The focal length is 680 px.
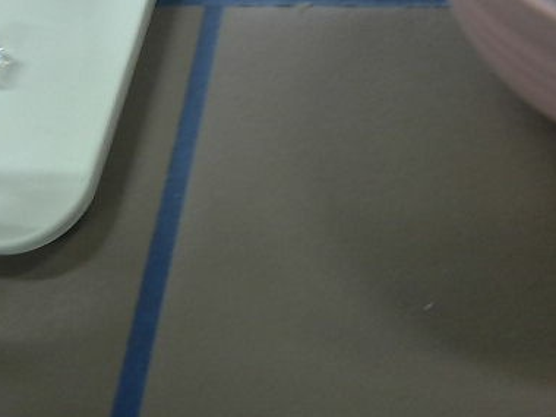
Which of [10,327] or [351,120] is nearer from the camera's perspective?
[10,327]

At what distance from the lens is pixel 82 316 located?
0.258 metres

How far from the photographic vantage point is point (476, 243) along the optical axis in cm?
25.5

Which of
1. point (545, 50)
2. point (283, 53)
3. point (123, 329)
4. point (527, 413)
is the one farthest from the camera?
point (283, 53)

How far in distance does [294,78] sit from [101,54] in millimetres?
95

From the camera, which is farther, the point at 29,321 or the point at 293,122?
the point at 293,122

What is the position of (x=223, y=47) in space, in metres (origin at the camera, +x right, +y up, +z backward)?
(-0.026, 0.076, -0.316)

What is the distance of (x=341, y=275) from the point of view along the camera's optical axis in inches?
10.03

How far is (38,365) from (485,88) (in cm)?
20.9

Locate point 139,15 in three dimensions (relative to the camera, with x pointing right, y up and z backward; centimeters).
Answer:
(-6.5, 9.1, -31.2)

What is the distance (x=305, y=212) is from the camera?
0.884 feet

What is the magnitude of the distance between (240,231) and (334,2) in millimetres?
128

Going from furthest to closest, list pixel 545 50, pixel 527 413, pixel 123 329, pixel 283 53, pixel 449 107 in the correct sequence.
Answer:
1. pixel 283 53
2. pixel 449 107
3. pixel 123 329
4. pixel 527 413
5. pixel 545 50

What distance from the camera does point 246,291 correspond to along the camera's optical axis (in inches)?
10.08

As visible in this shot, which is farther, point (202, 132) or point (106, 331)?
point (202, 132)

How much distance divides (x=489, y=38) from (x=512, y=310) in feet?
0.306

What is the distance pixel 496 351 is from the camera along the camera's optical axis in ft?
0.773

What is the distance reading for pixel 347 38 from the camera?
31.0 centimetres

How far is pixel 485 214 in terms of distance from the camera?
10.27 inches

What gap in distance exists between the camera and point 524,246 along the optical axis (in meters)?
0.253

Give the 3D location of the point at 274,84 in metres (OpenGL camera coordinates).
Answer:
(-0.002, 0.056, -0.302)

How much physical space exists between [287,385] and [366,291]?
4.4 centimetres

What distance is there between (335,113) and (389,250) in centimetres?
6.8
